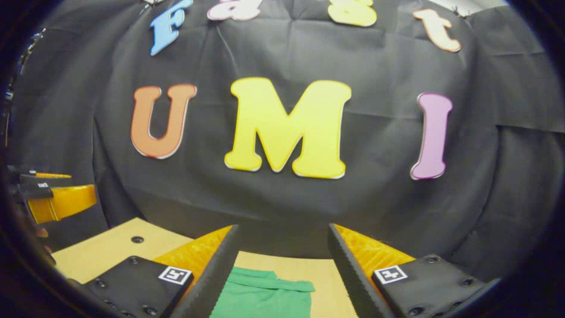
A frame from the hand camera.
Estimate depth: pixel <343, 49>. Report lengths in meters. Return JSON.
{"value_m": 0.510}
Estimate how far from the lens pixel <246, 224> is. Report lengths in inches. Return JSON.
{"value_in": 22.5}
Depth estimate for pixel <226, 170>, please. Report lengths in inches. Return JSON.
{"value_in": 21.9}
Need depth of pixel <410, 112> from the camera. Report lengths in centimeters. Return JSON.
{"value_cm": 47.8}
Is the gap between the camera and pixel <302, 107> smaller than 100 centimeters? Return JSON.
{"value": true}
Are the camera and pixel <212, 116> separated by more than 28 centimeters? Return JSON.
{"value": true}
